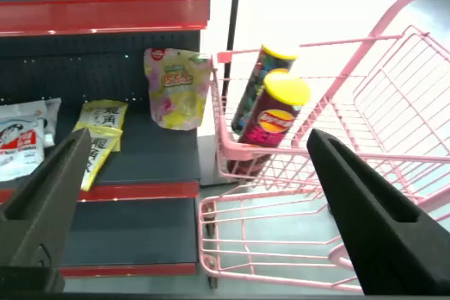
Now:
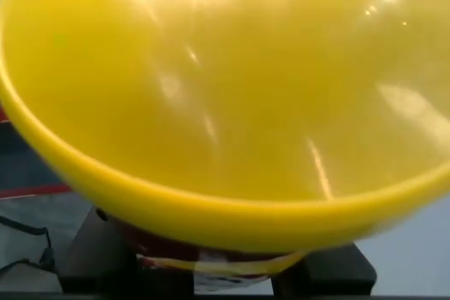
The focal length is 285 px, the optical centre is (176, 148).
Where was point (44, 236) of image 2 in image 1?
out of view
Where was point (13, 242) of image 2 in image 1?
out of view
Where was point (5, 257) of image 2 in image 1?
out of view
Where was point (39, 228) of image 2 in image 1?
out of view
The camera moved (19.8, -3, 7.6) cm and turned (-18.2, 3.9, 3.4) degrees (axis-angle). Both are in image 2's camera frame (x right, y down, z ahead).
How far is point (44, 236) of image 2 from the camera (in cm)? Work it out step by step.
Match in image 1: out of view, so can't triangulate
Estimated depth ~ 95.0 cm
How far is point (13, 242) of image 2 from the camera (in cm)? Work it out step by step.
Match in image 1: out of view, so can't triangulate
Estimated depth ~ 94.3 cm
